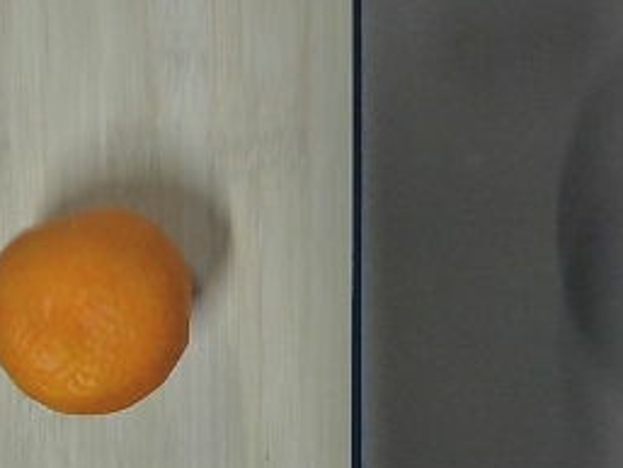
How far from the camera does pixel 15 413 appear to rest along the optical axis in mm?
465

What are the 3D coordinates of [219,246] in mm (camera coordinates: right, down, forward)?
(-36, 5, 446)

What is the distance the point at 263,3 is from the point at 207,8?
2.1cm

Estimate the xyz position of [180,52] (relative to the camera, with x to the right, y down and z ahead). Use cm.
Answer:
(-5.0, -6.9, 42.5)

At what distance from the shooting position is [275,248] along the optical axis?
446mm

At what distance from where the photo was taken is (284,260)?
1.466ft

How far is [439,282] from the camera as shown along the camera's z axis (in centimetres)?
46.2

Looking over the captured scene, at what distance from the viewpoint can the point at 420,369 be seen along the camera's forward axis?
1.548 feet

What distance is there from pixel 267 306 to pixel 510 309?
0.100 metres

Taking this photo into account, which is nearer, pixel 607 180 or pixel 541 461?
pixel 607 180

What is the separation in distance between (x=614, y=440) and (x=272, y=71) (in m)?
0.211

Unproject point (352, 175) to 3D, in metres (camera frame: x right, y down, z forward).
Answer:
(0.016, -0.023, 0.449)

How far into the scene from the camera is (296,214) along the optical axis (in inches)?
17.40

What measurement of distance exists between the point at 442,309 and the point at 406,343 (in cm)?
2.1

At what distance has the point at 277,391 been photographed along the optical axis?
0.461m

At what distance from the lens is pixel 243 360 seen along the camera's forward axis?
0.458 m

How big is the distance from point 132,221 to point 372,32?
0.388ft

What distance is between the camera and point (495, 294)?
463mm

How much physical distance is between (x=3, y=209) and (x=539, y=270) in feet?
0.708

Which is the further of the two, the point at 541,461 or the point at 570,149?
the point at 541,461
